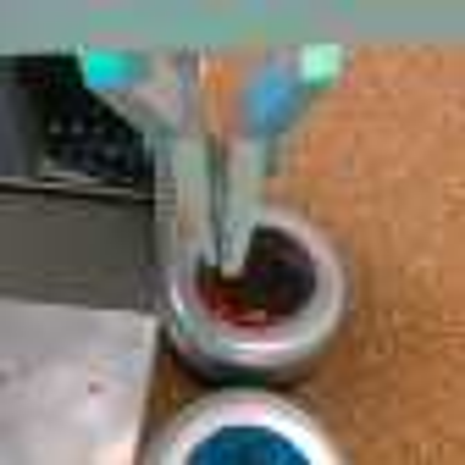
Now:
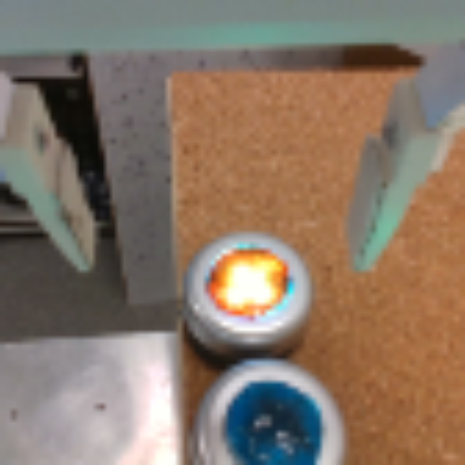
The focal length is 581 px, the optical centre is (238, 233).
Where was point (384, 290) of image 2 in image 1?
[446, 316]
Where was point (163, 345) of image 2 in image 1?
hidden
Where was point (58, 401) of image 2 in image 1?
[52, 373]
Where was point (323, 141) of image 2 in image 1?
[391, 110]
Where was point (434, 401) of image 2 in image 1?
out of view
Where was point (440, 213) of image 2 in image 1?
out of view
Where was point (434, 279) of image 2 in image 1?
out of view
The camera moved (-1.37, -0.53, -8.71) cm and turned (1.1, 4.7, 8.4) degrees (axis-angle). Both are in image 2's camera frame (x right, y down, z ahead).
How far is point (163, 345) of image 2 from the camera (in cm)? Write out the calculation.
In image 1: hidden, so can't triangulate
Depth ≈ 77.6 cm
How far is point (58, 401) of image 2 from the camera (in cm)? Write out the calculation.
In image 1: (52, 373)
Lens distortion: small
Corrected for the turn = (52, 373) rotated by (-1.1, -4.7, -8.4) degrees = (21, 419)
Disparity in x = 21 - 58 = -37 px
Pixels from centre = 21 - 238 = -217 px
Depth = (focal length * move right - pixels from centre * move ahead) / disparity = (581 * (-1.37) - (-217) * (-8.71)) / (-37) = (-795.97 - 1890.07) / (-37) = -2686.04 / (-37) = 72.6 cm
